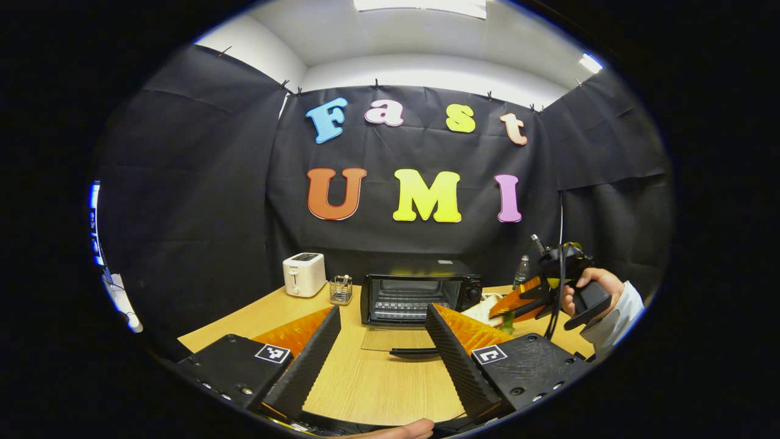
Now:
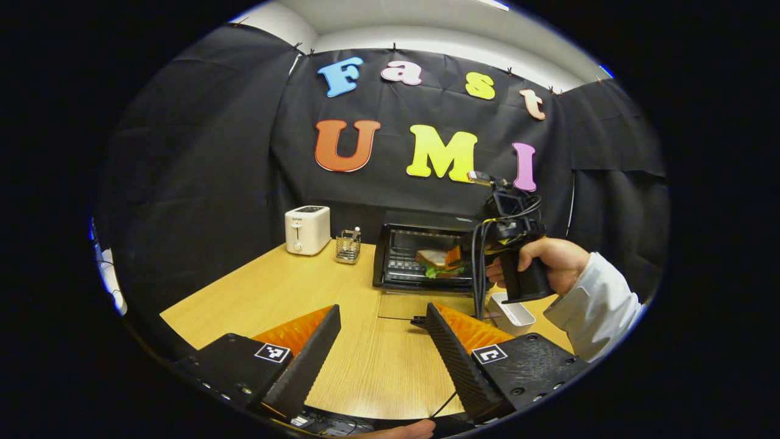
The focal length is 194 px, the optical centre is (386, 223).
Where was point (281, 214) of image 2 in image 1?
[279, 261]
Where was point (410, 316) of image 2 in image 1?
[390, 348]
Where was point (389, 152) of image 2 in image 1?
[375, 199]
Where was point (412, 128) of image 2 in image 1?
[396, 173]
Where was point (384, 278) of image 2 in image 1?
[371, 317]
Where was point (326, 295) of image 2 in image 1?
hidden
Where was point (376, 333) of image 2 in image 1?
[362, 360]
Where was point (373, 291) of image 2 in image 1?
[362, 328]
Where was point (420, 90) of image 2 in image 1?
[402, 131]
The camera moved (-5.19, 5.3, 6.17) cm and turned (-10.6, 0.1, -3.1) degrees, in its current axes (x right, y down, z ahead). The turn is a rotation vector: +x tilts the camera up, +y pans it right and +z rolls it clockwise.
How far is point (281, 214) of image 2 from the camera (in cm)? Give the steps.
Same point in image 1: (279, 261)
Lens distortion: too large to triangulate
Depth by eye ≈ 88.5 cm
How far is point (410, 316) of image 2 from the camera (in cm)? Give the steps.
Same point in image 1: (390, 348)
Lens distortion: too large to triangulate
Depth by eye ≈ 36.6 cm
